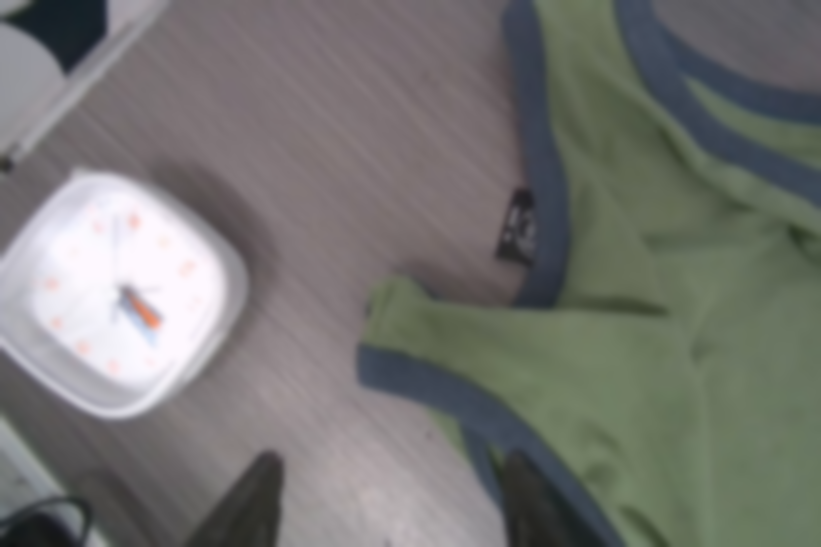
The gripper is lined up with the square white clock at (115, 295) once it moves 12 cm left and 0 cm up.
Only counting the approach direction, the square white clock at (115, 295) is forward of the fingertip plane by 9 cm.
